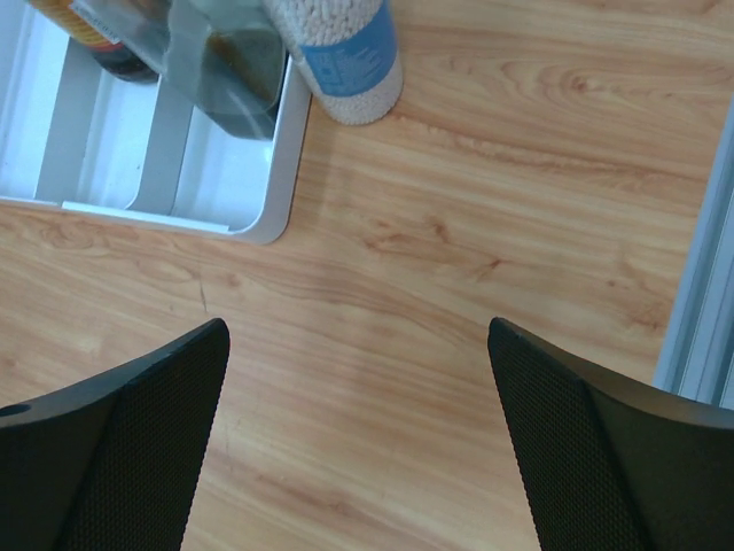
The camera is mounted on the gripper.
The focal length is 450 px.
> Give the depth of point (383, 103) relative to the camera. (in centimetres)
About 27.7 centimetres from the camera.
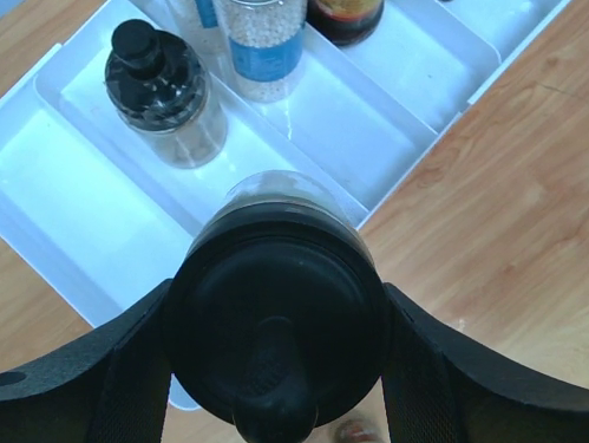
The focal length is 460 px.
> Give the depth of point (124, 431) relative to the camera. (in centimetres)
About 9.1 centimetres from the camera.
